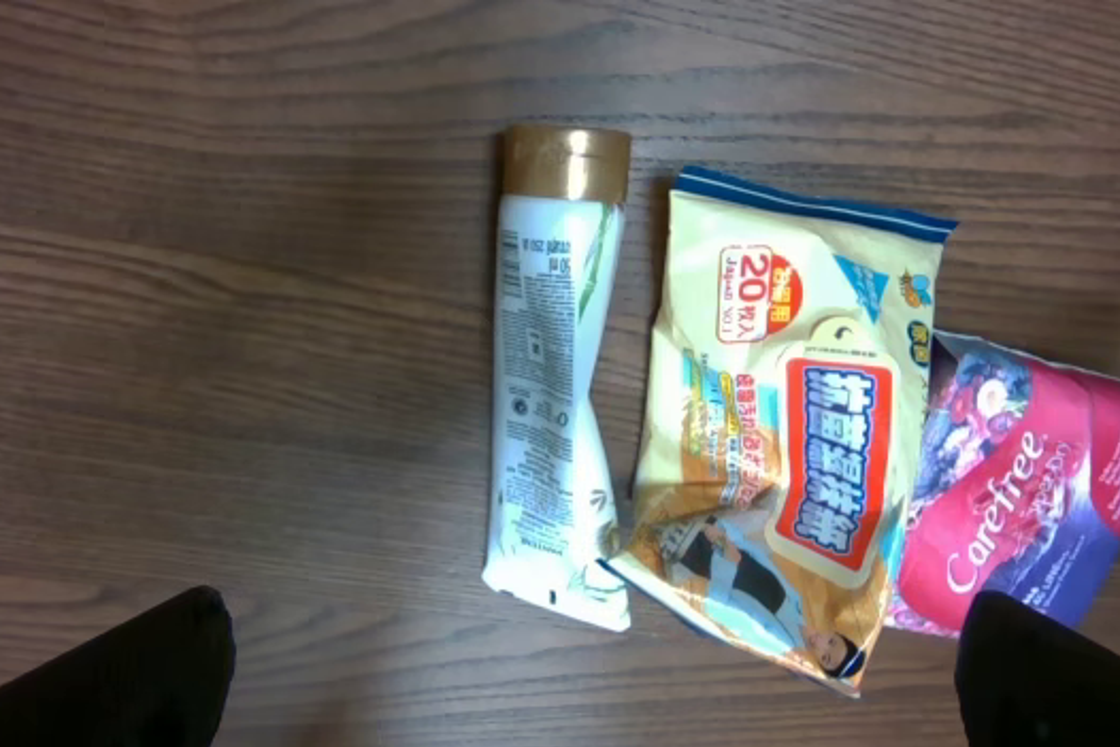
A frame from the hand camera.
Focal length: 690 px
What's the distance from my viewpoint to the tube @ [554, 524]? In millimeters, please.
Maybe 289mm.
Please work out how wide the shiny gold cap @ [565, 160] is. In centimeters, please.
Close to 2.4cm.
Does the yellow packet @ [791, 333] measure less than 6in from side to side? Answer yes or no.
yes
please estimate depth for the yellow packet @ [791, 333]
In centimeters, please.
The depth is 27.7cm.
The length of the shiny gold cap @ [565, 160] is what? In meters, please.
That's around 0.045m.
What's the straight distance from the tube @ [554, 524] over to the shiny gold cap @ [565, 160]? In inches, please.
~5.7in
